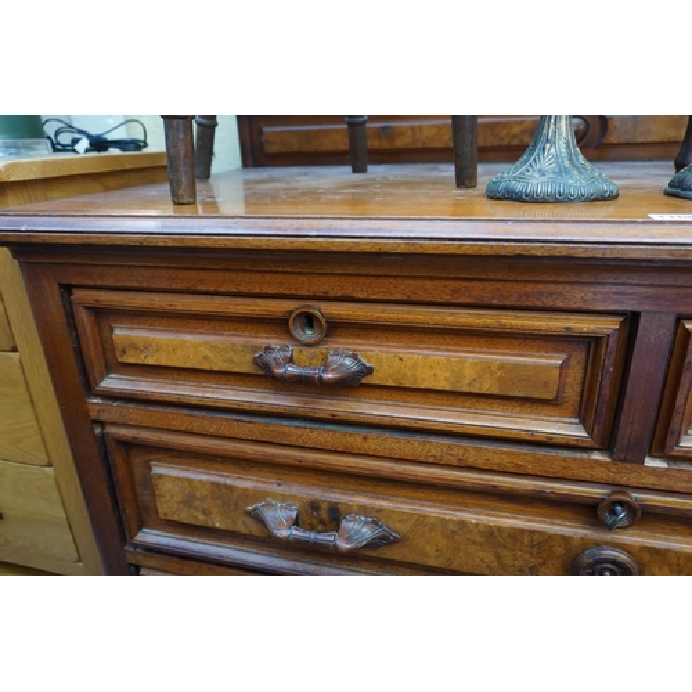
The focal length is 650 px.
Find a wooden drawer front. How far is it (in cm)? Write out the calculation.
Position in the image: (385, 339)
Edges: (82, 339), (617, 381)
Size in pixels = sqrt((617 - 82)^2 + (381 - 339)^2) = 537 px
True size ≈ 49.4 cm
Distance = focal length * true size / size in pixels = 650 * 49.4 / 537 = 59.8 cm
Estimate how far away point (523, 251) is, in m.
0.52
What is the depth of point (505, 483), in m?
0.61
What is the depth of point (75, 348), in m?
0.67
